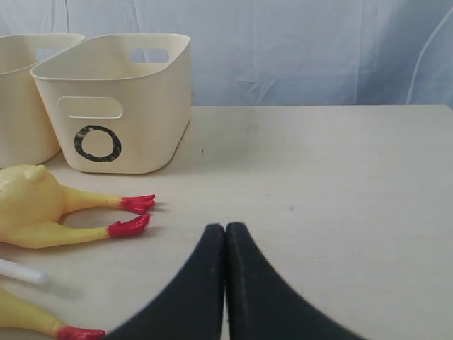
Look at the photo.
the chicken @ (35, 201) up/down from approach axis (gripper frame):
100 millimetres down
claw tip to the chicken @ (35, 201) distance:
313 millimetres
